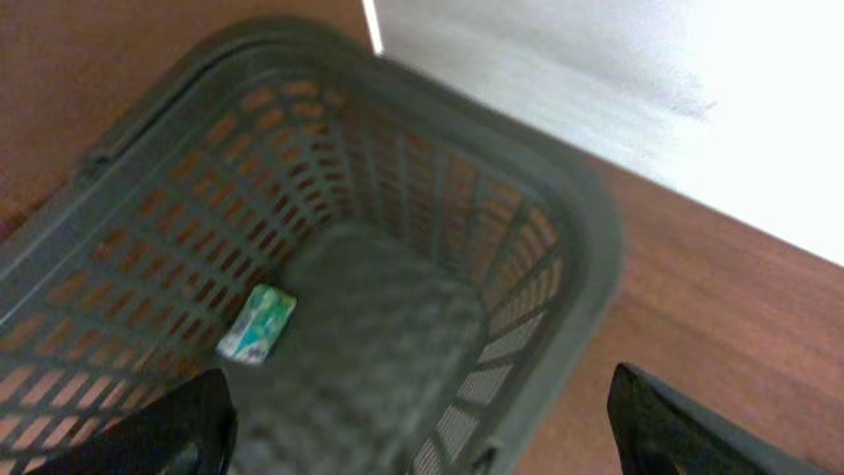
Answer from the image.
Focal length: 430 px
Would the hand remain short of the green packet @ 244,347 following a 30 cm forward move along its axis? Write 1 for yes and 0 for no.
0
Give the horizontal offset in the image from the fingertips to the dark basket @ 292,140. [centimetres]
My estimate is 11.0 cm left.
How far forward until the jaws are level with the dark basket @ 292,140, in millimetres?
Approximately 291 mm.
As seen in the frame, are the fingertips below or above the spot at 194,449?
In the frame, the fingertips are above the spot at 194,449.
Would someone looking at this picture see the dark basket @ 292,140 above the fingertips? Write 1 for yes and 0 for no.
1.
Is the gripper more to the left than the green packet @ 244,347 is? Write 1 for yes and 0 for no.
0
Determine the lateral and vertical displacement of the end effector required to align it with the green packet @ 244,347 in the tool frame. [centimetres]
It's 17.3 cm left and 20.6 cm down in the gripper's frame.
